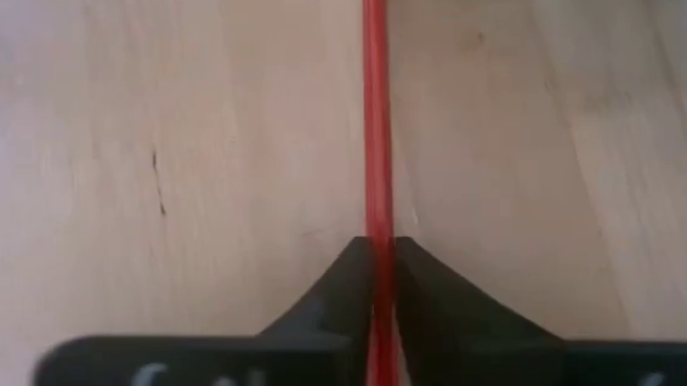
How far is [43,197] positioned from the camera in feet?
0.35

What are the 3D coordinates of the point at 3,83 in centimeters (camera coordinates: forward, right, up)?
(11.4, -9.9, 3.2)

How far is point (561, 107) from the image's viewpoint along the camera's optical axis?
0.10m

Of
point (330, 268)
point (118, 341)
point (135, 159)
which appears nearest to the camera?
point (118, 341)

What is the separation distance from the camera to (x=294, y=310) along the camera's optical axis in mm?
66

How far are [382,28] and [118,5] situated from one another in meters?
0.08

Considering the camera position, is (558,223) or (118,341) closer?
(118,341)

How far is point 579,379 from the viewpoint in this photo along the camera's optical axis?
3.8 centimetres

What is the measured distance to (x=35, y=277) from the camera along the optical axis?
0.342 ft

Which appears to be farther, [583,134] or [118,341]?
[583,134]

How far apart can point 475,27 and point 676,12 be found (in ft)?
0.16

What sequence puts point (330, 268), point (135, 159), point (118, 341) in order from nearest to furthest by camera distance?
point (118, 341) → point (330, 268) → point (135, 159)

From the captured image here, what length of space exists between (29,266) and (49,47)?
63mm

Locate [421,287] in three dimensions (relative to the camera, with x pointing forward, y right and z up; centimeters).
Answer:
(7.9, 1.6, -1.9)

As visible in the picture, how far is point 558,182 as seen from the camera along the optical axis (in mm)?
93

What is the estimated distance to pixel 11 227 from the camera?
0.11 m

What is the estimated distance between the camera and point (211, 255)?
0.10 metres

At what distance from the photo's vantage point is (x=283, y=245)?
3.77 inches

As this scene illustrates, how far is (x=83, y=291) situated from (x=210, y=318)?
37 millimetres

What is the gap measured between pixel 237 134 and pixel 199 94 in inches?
0.67

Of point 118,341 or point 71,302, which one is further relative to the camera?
point 71,302

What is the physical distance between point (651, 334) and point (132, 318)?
0.12 m

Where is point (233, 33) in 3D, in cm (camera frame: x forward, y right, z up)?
(10.9, -3.0, 4.4)
